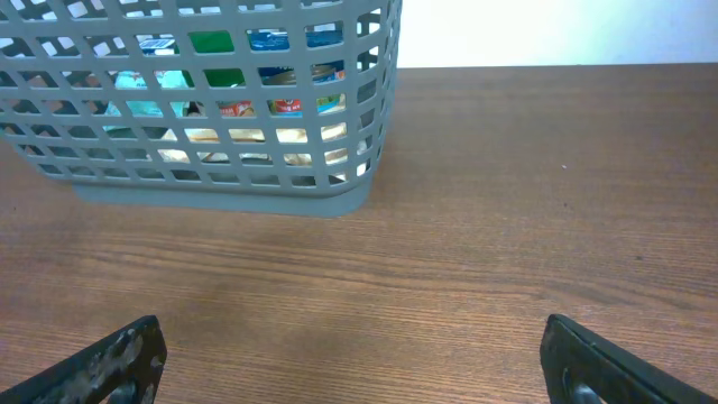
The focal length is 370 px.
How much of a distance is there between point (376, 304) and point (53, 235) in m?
0.324

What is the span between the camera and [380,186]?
14.35 inches

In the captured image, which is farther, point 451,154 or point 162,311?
point 451,154

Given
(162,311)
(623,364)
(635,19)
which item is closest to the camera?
(623,364)

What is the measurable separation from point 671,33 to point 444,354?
0.571m

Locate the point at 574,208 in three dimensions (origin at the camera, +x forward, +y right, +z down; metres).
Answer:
(0.321, 0.195, 0.007)

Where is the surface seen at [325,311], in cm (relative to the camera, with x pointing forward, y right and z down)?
(26.4, -2.2, 8.0)

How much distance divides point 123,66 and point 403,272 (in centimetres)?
24.4

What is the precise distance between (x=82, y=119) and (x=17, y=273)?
157 mm

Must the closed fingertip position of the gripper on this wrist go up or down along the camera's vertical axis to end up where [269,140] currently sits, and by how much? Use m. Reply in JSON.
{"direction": "up", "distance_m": 0.079}

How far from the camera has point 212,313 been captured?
10.65 inches

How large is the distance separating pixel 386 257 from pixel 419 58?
39.1cm

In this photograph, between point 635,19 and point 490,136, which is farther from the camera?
point 635,19

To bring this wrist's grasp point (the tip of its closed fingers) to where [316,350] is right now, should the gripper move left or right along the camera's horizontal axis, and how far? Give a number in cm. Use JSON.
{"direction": "left", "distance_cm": 2.6}

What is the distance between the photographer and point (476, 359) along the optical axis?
230 mm

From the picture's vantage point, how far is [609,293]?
10.10 inches

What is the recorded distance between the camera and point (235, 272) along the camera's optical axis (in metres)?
0.299

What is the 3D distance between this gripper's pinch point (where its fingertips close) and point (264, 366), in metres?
0.172

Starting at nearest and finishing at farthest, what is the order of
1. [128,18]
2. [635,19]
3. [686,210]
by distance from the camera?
[128,18] < [686,210] < [635,19]

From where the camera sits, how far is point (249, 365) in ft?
0.783

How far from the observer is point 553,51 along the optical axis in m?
0.536

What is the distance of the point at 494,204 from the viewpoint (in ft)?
1.090

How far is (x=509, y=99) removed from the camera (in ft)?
1.570

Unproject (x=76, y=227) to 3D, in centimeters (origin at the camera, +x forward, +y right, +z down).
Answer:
(35.7, -27.6, 2.6)

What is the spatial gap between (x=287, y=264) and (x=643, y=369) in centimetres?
26.1

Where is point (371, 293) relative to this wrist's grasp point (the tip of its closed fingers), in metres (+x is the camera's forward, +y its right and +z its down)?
(0.178, 0.012, 0.035)

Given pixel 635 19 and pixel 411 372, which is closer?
pixel 411 372
